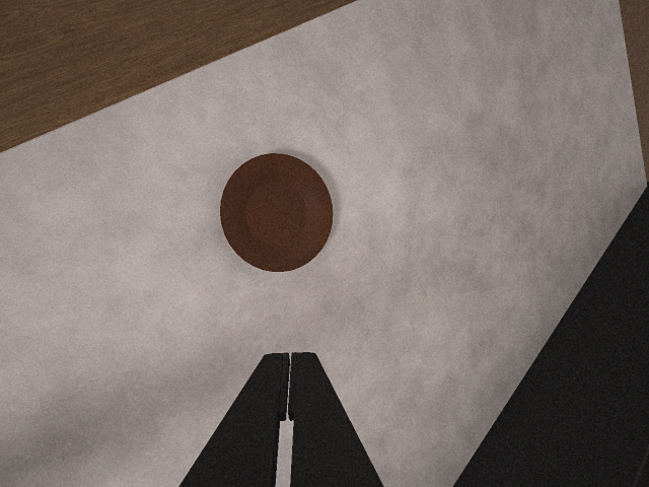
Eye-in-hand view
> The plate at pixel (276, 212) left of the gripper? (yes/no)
yes
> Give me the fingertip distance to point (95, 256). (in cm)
Point (95, 256) lies roughly 29.5 cm from the fingertips.
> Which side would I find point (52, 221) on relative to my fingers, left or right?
With respect to the fingers, point (52, 221) is located on the left.
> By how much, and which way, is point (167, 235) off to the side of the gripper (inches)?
The off-center distance of point (167, 235) from the gripper centerline is 6.2 in left.
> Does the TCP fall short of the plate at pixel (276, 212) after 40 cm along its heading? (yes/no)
no
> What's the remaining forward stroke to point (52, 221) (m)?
The axial distance from the jaws to point (52, 221) is 0.184 m.
